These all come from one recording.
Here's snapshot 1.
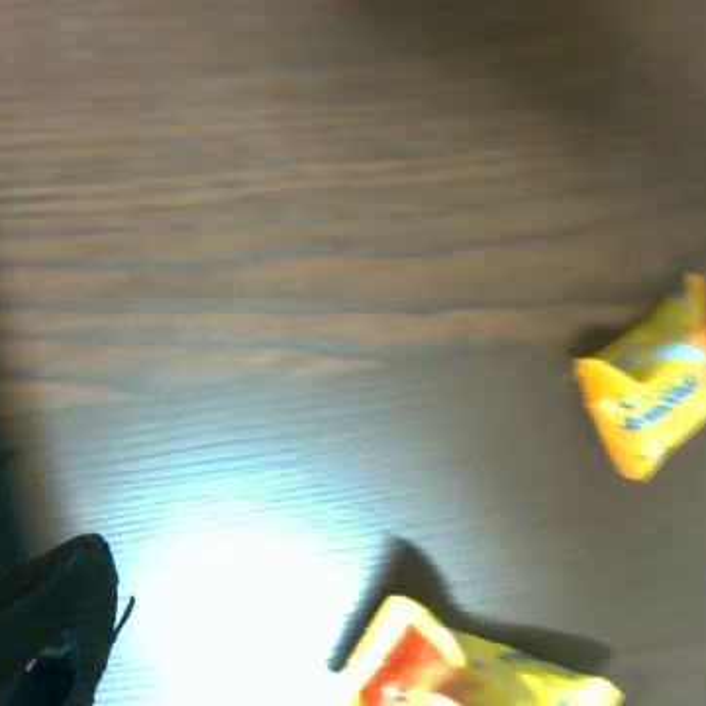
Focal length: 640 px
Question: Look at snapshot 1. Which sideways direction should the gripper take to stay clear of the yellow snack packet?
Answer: left

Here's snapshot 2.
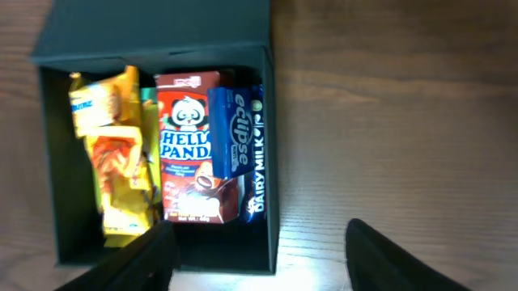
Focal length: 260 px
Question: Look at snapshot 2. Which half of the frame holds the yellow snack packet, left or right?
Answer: left

